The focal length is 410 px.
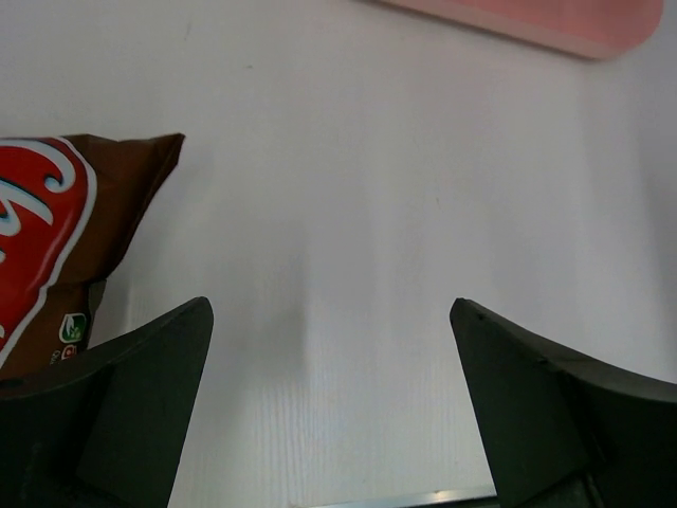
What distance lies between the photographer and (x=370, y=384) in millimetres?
283

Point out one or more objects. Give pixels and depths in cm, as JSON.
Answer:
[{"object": "brown bag", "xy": [52, 243], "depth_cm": 17.6}]

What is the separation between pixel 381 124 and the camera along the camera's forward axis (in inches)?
12.56

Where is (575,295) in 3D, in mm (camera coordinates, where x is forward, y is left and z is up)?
(351, -202, -32)

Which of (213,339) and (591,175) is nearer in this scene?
(213,339)

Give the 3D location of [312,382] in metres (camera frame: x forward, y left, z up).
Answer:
(0.271, 0.018, -0.082)

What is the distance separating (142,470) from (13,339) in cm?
12.5

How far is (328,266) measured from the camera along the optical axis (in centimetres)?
28.7

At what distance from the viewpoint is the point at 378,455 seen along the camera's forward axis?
0.906 feet

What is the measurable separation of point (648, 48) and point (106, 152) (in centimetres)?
53.5

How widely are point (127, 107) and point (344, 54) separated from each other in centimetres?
16.3

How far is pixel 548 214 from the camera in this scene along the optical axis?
1.168ft

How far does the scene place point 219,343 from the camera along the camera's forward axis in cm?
25.7

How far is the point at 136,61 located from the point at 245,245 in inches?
5.55

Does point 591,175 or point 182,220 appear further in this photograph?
point 591,175

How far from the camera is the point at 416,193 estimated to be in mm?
319

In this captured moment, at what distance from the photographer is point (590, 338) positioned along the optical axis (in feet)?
1.145

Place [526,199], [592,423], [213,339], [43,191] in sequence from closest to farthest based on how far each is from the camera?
[592,423] → [43,191] → [213,339] → [526,199]
